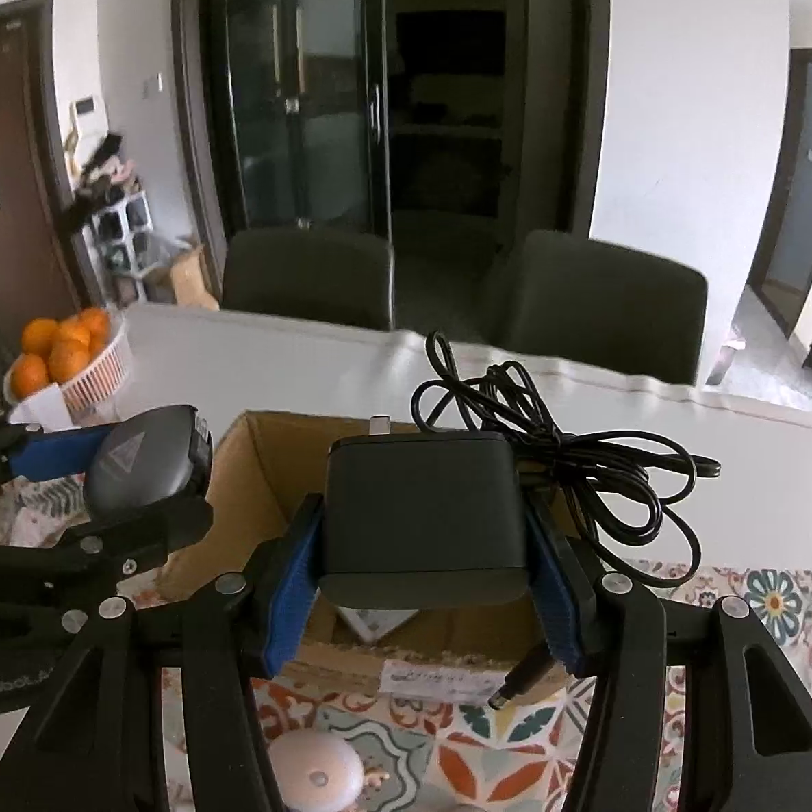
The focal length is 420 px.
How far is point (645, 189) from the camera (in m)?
1.067
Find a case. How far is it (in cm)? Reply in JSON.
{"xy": [142, 463], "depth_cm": 12.1}
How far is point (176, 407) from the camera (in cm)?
14.4
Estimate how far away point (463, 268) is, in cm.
248.2
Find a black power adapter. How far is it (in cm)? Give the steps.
Pixel: (423, 511)
Opposite edges: (323, 522), (524, 519)
Size in pixels = √((524 - 323)² + (522 - 519)²) = 201 px
Actual size ≈ 5.1 cm
Distance = focal length · actual size / size in pixels = 420 · 5.1 / 201 = 10.7 cm
